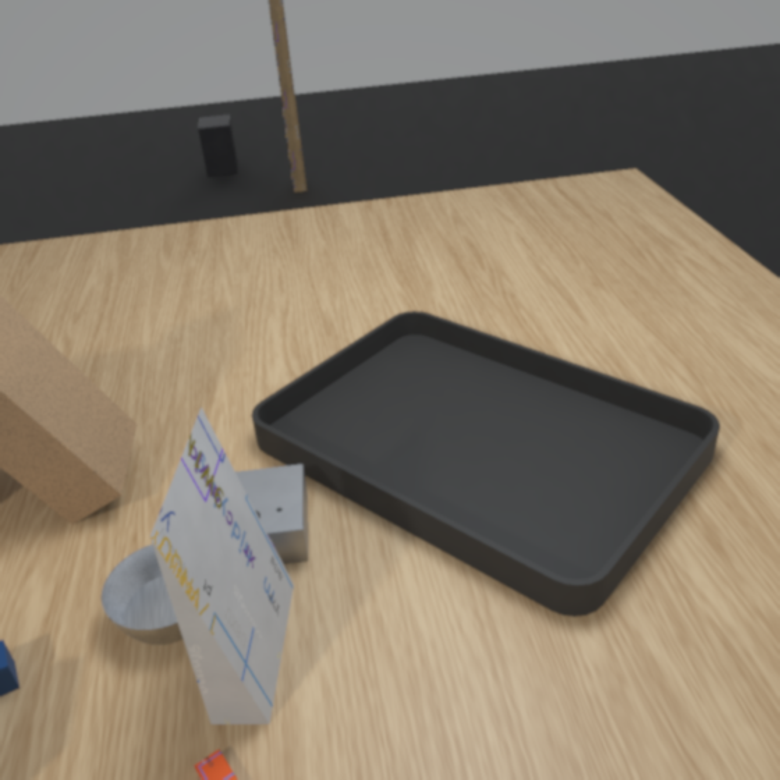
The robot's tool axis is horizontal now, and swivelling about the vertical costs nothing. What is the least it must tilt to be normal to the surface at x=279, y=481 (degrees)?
90°
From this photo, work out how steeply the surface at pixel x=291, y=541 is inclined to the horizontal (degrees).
90°
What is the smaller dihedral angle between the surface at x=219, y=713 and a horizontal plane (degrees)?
90°
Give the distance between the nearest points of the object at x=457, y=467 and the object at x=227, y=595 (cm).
9 centimeters
